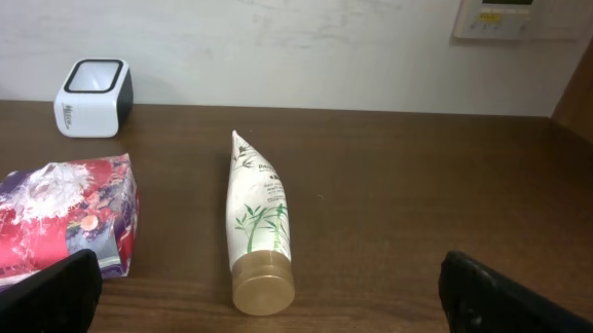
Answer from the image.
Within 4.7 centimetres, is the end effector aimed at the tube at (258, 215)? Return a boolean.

false

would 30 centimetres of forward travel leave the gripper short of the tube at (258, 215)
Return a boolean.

false

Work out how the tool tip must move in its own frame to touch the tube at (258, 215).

left 0.7 centimetres, then down 10.3 centimetres, then forward 16.7 centimetres

